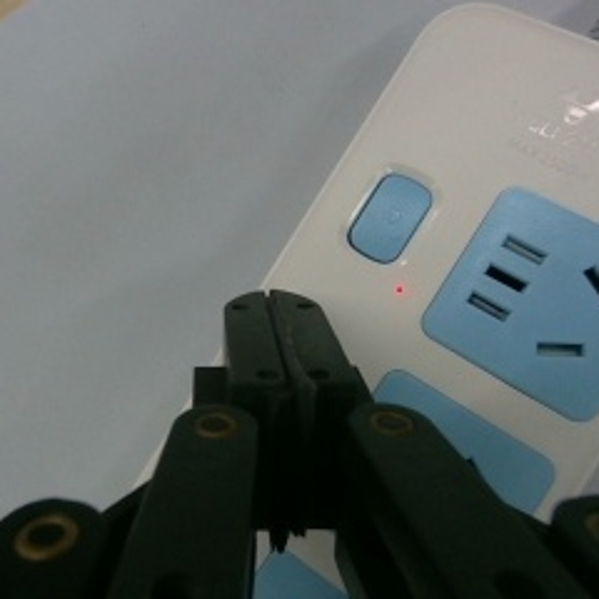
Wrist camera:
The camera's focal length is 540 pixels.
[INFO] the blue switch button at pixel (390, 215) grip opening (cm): 1
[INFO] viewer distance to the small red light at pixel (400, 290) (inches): 4
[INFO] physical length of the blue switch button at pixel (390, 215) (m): 0.02
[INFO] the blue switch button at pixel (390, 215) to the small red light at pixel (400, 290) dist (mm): 16
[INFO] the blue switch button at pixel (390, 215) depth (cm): 11
